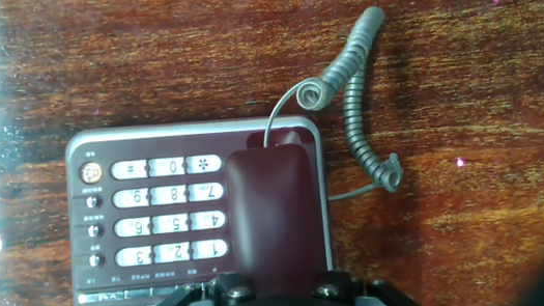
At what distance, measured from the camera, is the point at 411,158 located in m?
0.340

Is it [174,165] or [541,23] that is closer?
[174,165]

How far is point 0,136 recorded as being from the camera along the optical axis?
0.331 metres

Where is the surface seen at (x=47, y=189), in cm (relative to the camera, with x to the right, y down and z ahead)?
(-15.7, 2.5, 33.6)

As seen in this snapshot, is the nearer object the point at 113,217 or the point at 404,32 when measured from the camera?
the point at 113,217

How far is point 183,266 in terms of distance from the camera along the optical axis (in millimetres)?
299

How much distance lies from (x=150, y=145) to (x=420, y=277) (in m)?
0.218

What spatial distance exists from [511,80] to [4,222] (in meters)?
0.375

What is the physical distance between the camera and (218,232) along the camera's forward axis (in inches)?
11.84

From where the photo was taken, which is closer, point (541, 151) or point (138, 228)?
point (138, 228)

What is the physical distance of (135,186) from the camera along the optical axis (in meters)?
0.302

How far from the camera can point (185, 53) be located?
32.7 cm

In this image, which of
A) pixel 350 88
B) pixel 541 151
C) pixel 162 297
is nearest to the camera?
pixel 162 297

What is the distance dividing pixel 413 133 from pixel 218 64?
0.490ft

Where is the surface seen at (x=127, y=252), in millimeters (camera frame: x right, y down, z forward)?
(-90, 62, 299)

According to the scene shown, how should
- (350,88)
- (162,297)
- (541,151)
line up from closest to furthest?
1. (162,297)
2. (350,88)
3. (541,151)

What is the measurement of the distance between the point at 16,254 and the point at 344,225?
23.4cm

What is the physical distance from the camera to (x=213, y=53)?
1.076ft

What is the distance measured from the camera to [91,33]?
0.325 metres

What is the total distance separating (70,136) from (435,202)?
0.265 metres

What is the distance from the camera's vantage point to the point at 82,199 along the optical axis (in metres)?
0.301

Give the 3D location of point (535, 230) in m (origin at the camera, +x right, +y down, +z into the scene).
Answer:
(0.199, 0.059, 0.348)

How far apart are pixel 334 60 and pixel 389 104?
0.059 m
